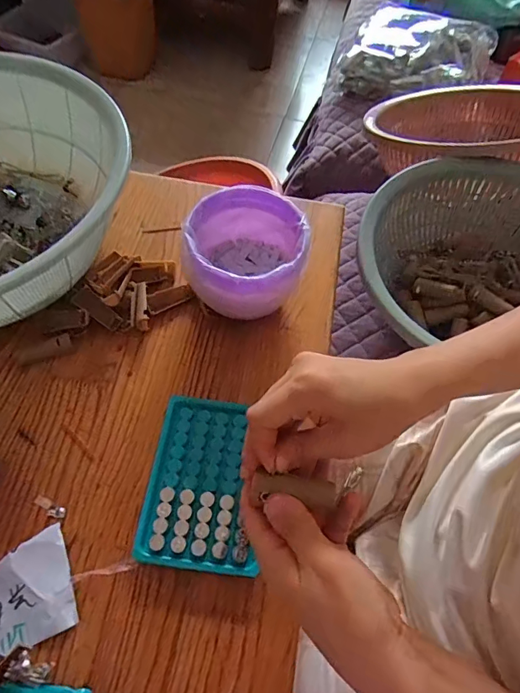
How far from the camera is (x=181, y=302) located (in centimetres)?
44.0

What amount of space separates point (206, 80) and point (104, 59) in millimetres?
336

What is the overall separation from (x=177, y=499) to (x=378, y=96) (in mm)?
785

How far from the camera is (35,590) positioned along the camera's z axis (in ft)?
1.026

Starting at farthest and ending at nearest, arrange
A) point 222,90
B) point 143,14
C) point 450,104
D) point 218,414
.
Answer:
point 222,90, point 143,14, point 450,104, point 218,414

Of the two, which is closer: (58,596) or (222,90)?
(58,596)

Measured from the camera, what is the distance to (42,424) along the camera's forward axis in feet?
1.237

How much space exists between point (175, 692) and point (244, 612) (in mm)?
65

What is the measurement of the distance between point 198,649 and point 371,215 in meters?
0.438

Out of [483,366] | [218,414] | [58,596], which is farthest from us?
[218,414]

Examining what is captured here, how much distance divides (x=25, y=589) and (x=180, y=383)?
194mm

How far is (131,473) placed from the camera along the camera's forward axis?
36.4 centimetres

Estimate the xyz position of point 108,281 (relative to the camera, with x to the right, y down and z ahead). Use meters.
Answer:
(-0.150, -0.065, 0.430)

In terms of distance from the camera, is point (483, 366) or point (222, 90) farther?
point (222, 90)

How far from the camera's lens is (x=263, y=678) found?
0.982 feet

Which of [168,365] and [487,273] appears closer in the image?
[168,365]

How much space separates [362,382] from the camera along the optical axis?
0.249 metres

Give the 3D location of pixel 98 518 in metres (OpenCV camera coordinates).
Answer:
(-0.128, 0.136, 0.345)

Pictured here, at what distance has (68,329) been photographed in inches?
16.23

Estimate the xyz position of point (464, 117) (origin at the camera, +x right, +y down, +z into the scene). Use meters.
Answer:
(0.345, -0.385, 0.733)

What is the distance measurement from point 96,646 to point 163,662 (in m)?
0.048

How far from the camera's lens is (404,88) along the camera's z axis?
0.748 meters

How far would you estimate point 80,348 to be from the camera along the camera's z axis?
412 mm
